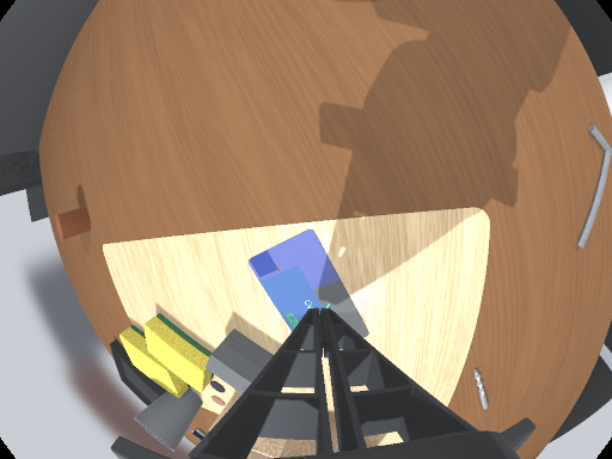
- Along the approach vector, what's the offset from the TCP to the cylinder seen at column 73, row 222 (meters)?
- 0.07 meters
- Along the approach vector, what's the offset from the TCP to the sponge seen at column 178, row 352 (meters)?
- 0.04 meters
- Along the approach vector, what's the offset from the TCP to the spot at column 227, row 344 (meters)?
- 0.02 meters
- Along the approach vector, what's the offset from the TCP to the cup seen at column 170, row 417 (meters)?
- 0.04 meters
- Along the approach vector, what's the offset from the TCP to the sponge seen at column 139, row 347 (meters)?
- 0.08 meters
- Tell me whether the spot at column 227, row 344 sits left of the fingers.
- Yes
